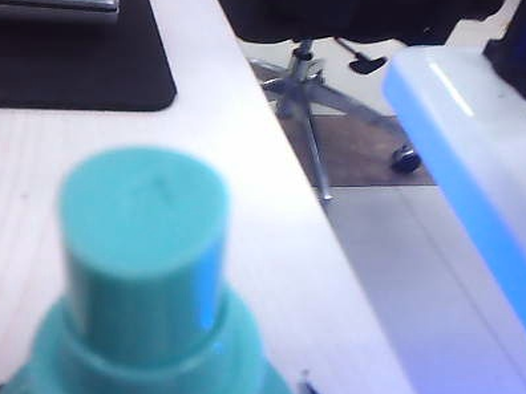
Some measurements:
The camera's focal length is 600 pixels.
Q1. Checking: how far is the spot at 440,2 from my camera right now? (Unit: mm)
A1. It's 1039 millimeters away.

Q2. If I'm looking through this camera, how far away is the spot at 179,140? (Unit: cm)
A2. I'd estimate 24.5 centimeters.

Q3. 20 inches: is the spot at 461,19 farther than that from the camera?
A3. Yes.

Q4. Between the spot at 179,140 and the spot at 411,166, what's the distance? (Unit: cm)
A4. Just about 124.4 centimeters.

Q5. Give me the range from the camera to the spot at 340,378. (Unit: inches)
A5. 7.1 inches or so.

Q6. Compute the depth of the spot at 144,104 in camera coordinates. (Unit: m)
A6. The camera is 0.253 meters from the spot at 144,104.

